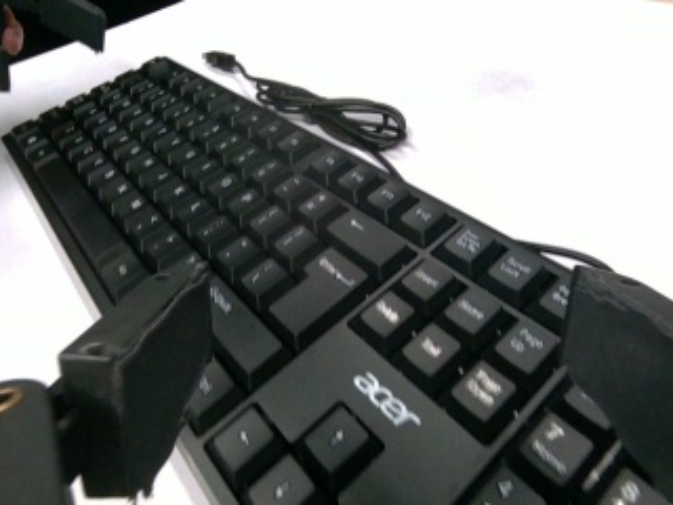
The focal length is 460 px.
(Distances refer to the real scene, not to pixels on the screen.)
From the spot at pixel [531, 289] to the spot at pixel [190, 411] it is 11.3 centimeters.
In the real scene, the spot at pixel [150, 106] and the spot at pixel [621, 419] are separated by 30.2 centimeters, point to point.
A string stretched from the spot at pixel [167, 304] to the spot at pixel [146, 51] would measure 42.5 centimeters.
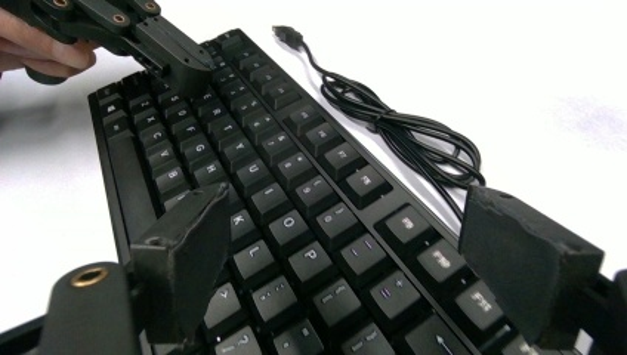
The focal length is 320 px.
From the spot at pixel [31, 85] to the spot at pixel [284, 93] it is 25.4 centimeters.
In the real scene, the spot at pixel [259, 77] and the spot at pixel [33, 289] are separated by 16.7 centimeters, point to point.
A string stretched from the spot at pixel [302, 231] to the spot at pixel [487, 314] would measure 7.3 centimeters.
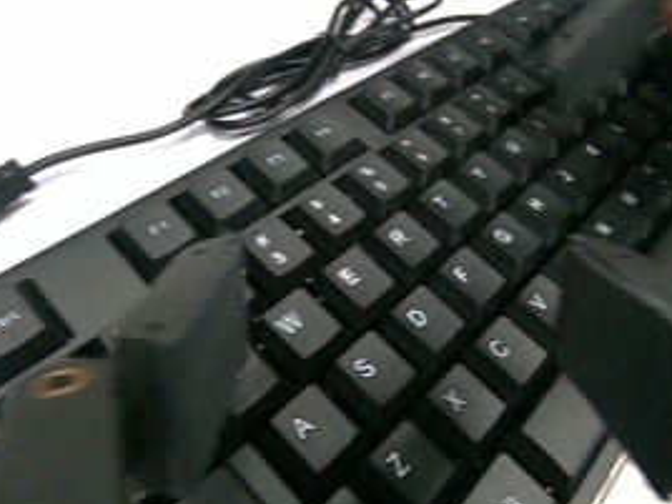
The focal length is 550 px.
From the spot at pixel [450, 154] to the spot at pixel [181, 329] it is 12.3 centimeters.
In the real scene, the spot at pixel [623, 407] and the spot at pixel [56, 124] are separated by 18.0 centimeters, point to point.
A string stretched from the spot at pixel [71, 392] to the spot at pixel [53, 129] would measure 14.2 centimeters.
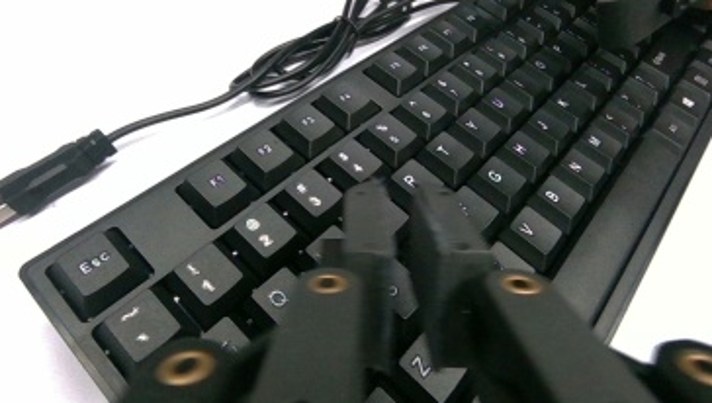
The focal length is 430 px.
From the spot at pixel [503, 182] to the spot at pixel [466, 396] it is 7.0 centimeters.
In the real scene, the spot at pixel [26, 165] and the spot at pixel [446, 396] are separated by 15.6 centimeters, point to point.
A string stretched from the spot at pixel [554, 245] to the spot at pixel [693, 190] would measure 9.4 centimeters.
